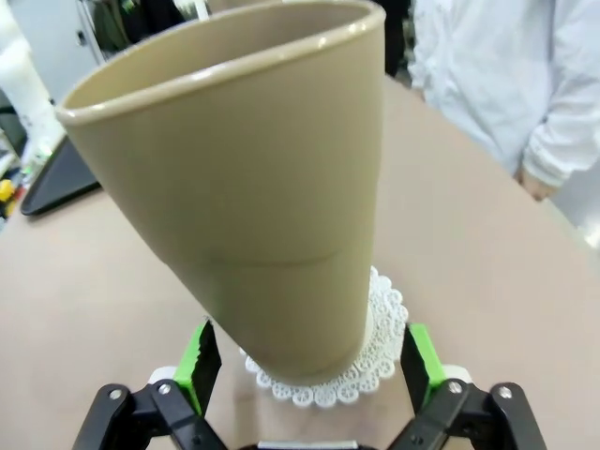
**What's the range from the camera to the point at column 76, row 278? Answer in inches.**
roughly 10.1 inches

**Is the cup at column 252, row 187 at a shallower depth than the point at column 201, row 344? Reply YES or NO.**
YES

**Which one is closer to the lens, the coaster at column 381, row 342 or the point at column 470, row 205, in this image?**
the coaster at column 381, row 342

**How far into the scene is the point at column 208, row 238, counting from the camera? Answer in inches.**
roughly 2.8 inches

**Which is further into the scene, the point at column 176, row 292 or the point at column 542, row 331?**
the point at column 176, row 292

